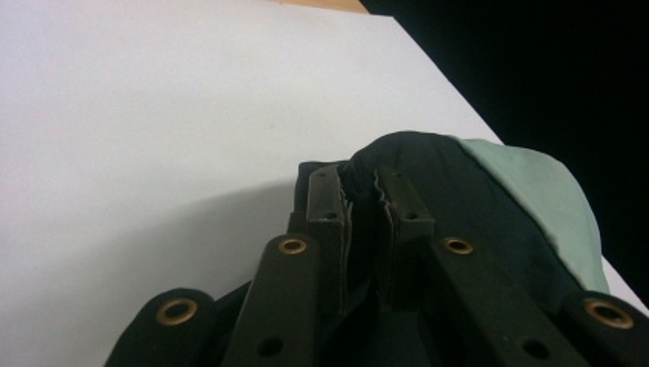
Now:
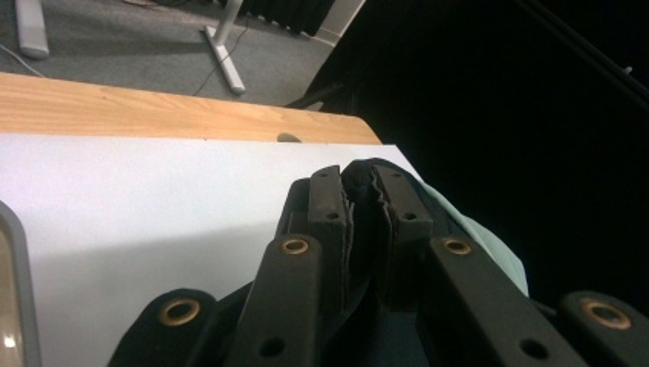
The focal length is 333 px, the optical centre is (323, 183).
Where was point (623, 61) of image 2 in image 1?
out of view
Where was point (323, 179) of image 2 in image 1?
on the gripper
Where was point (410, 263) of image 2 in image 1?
on the gripper
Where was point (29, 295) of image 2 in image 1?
out of view
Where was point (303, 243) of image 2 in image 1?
on the gripper
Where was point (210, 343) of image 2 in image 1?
on the gripper
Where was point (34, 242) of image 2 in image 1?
out of view
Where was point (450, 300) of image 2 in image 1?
on the gripper
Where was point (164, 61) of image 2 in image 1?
out of view
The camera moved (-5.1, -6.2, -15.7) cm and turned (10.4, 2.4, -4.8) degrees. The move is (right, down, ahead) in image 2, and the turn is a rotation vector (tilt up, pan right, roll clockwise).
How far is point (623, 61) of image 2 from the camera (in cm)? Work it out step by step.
In image 1: out of view, so can't triangulate
Estimated depth ≈ 98.3 cm
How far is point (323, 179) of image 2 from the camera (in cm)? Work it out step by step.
In image 1: it moves with the camera, so can't triangulate
Estimated depth ≈ 10.4 cm
